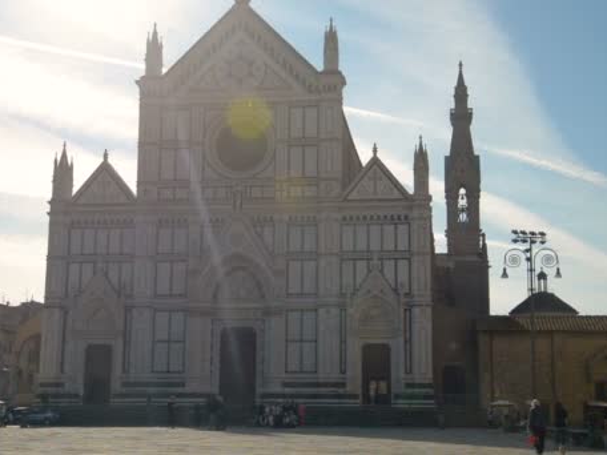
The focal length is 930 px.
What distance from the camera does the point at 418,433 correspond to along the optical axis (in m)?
38.4

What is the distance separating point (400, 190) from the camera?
48.0 meters

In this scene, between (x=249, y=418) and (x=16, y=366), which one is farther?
(x=16, y=366)

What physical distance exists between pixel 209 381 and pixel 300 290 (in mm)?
6555

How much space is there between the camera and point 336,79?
162 feet

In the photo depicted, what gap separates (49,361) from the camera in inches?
1915

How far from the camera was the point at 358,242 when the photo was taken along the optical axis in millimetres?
47871

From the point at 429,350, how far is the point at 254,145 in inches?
565

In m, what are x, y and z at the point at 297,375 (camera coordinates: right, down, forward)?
(-0.30, 7.49, 47.10)

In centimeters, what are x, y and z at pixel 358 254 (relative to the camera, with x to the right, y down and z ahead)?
(283, 140, 4771)

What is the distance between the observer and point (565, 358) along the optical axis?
47750 mm

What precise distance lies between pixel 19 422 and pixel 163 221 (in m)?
12.6

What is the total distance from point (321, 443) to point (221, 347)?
1953 centimetres

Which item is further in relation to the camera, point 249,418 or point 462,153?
point 462,153

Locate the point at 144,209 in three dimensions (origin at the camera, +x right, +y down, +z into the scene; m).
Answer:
(-8.42, -0.95, 49.53)

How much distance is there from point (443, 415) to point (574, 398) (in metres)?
7.91

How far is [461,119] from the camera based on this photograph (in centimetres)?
7314

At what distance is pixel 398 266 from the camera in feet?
155

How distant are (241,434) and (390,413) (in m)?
11.0

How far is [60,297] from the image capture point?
49.2m
